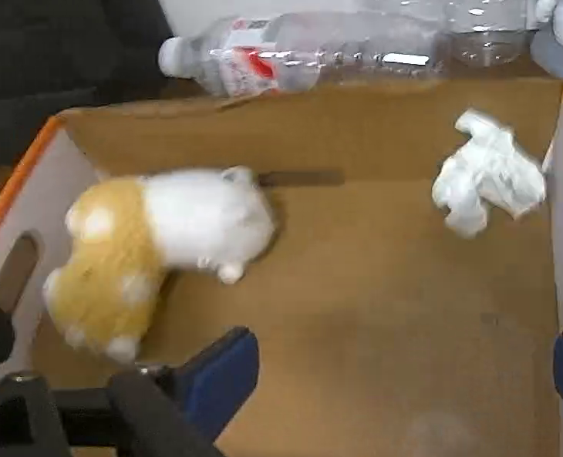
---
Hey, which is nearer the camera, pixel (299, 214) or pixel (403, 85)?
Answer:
pixel (403, 85)
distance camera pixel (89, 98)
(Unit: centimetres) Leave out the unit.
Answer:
41.5
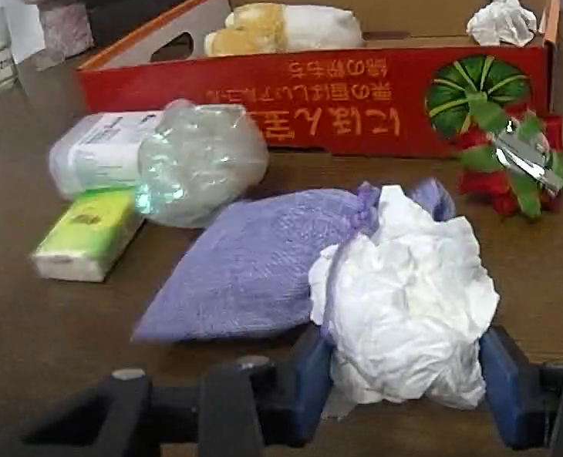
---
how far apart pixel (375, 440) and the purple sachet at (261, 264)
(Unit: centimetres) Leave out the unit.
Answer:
8.8
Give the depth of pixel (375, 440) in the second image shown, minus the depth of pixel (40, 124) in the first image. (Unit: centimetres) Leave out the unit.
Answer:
-25.9
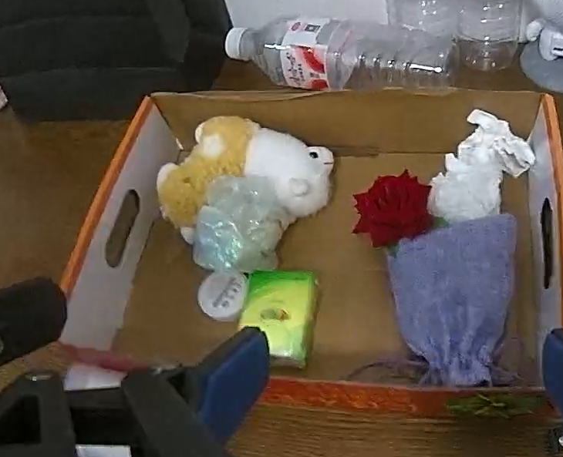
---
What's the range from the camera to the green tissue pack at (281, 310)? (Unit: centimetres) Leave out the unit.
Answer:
39.1
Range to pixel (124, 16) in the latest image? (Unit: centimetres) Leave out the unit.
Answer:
47.6
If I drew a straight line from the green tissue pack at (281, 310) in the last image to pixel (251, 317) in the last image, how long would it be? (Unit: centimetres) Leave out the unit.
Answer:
2.2
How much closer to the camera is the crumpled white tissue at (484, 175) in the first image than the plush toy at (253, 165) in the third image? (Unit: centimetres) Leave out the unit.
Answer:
15.4
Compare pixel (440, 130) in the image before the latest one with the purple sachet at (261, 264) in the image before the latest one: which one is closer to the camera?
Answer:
purple sachet at (261, 264) in the image before the latest one
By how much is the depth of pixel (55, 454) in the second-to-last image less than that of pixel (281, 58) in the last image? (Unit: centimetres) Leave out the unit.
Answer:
44.2
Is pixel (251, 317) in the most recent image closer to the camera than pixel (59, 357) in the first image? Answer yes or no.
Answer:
No.
